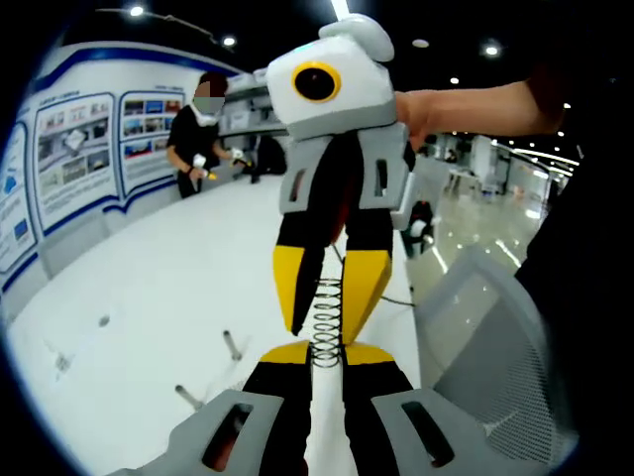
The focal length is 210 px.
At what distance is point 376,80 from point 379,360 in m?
0.140

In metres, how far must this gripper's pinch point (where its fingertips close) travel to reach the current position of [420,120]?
0.205

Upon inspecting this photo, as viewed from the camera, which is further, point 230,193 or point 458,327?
point 230,193

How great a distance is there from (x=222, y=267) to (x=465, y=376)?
534 millimetres

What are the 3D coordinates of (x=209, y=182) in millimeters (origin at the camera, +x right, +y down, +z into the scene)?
(-830, -448, 1372)

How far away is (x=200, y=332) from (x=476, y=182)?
5.784 metres

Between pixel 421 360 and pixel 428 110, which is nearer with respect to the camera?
pixel 428 110

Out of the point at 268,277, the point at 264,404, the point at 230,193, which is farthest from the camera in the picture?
the point at 230,193

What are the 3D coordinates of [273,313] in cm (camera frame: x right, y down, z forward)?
(-8.2, 12.5, 35.0)

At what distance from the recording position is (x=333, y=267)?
1.603 feet

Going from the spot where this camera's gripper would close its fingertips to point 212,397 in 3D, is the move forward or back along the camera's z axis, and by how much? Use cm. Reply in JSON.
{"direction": "forward", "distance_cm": 7.8}

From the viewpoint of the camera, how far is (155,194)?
1778 millimetres

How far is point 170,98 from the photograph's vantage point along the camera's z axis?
5.053 ft

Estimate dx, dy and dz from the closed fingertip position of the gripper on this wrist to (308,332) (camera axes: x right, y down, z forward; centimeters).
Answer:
(-2.3, 8.5, 20.0)

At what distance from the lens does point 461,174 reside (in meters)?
4.065

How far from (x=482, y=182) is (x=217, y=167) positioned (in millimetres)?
5882

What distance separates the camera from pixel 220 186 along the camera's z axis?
4.501ft

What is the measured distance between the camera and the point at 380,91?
9.1 centimetres

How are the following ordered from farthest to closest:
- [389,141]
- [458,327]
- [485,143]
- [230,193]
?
1. [485,143]
2. [230,193]
3. [458,327]
4. [389,141]

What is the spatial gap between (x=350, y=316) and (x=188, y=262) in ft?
1.747

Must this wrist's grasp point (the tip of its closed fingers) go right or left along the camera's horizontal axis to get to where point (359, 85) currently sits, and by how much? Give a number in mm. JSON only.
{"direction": "right", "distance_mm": 17}

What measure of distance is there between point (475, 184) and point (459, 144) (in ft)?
4.424

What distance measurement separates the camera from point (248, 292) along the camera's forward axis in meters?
0.398

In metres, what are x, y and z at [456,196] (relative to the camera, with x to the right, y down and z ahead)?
(3.265, -1.110, 4.231)

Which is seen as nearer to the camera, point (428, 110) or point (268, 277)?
point (428, 110)

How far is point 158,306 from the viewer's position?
0.324 metres

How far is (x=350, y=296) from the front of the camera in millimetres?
94
